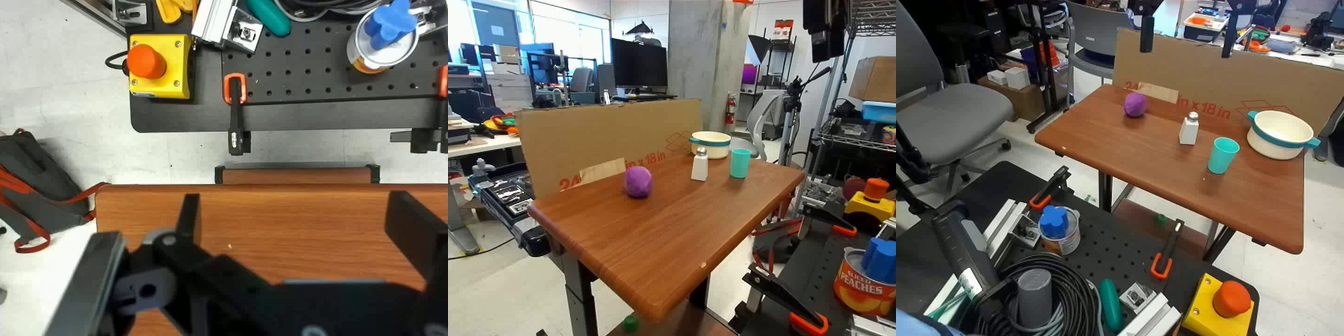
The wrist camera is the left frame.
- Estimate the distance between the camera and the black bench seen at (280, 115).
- 47.3 centimeters
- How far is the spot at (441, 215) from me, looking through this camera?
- 39.7 centimeters
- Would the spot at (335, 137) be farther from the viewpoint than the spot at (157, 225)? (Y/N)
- Y
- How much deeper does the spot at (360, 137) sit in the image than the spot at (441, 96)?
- 65.6 centimeters
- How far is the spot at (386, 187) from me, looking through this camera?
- 41.6 centimeters
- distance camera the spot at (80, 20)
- 119.3 centimeters
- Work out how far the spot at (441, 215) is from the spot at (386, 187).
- 6.7 centimeters
